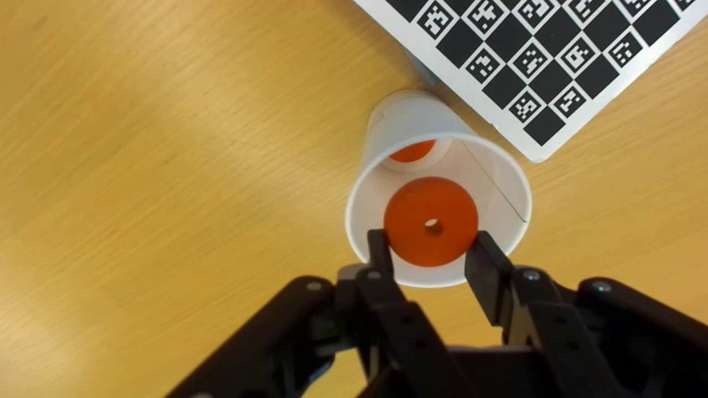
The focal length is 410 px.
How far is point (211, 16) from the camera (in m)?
0.24
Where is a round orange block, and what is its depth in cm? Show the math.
Position in the image: (428, 202)
Opposite edges: (416, 179), (447, 264)
Size in the image = √((447 - 416)² + (264 - 179)²) = 90 px
True size ≈ 3.8 cm
Depth = focal length · true size / size in the image = 410 · 3.8 / 90 = 17.3 cm
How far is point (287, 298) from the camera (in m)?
0.11
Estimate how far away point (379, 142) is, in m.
0.19
